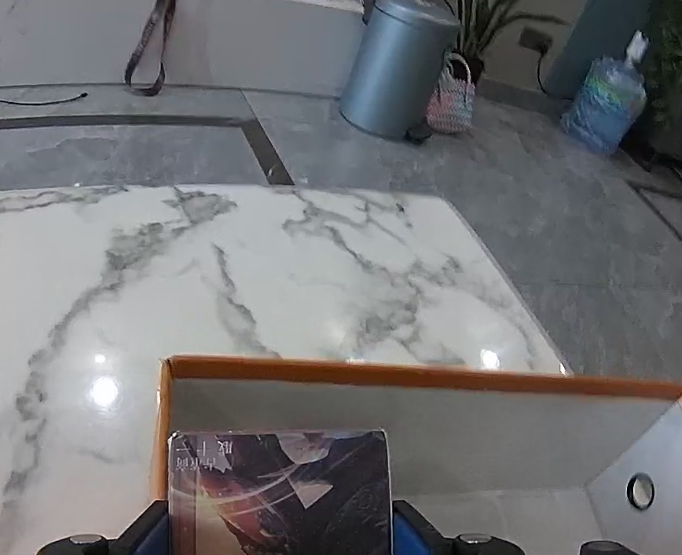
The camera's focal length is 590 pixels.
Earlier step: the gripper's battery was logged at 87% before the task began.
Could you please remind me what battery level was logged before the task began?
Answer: It was 87%.
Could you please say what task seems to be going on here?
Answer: The gripper seems to be moving an illustrated box into or out of an open box.
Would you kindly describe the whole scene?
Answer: A white table with grey marble-like veining stands in a room with a grey tiled floor, and an open white box with orange edges is at the front alongside a dark illustrated box between the gripper's fingers. In the background there are a grey bin, a small woven bag, some plants and a clear bluish water bottle.
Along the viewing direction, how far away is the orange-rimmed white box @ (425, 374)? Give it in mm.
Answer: roughly 245 mm
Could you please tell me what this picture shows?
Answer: A gripper holds a dark illustrated box by an open, orange-edged white box on a marble-patterned table.
